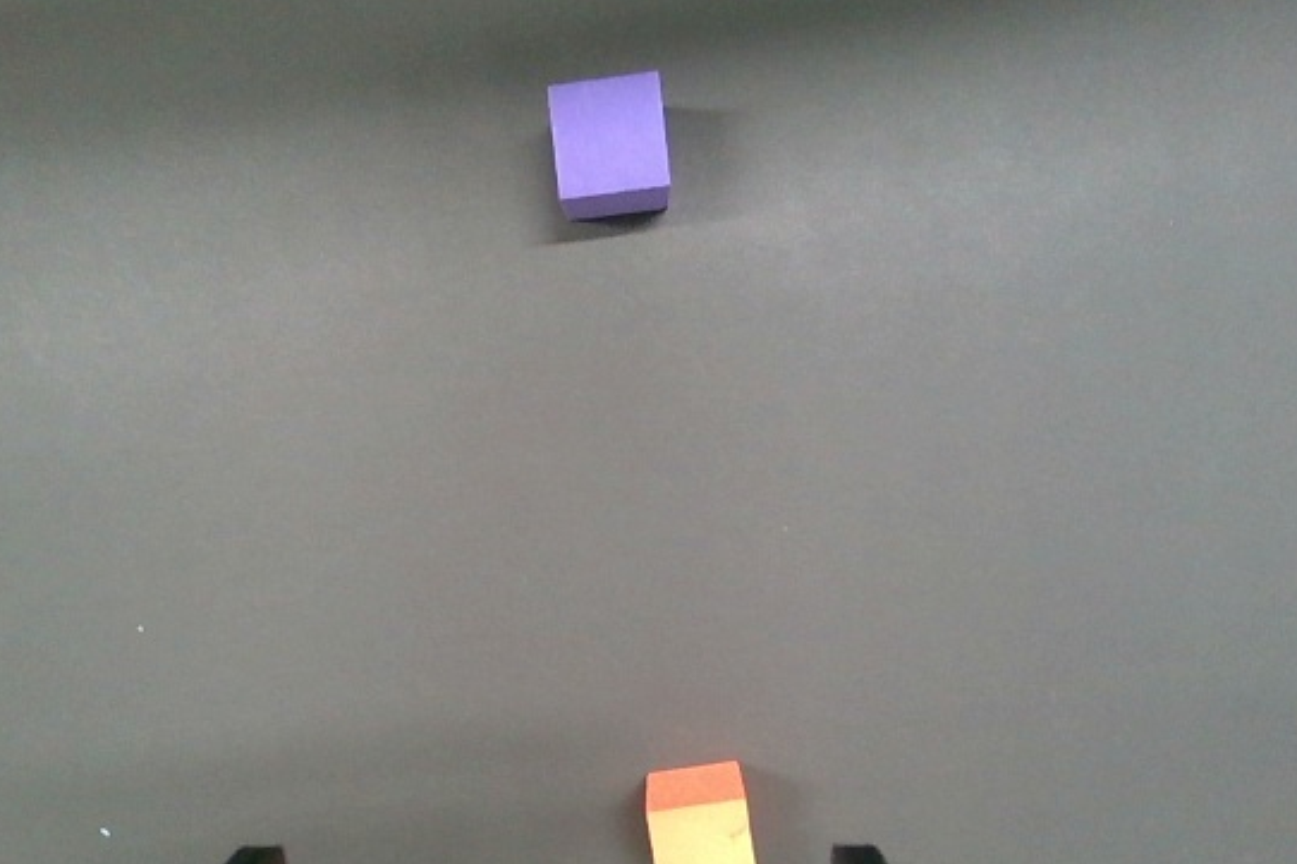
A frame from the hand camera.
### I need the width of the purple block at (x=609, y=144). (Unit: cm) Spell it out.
Six centimetres.

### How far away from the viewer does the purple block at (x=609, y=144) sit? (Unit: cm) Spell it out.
Fifty-one centimetres.

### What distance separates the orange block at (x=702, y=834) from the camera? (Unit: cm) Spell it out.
Fifty-eight centimetres.

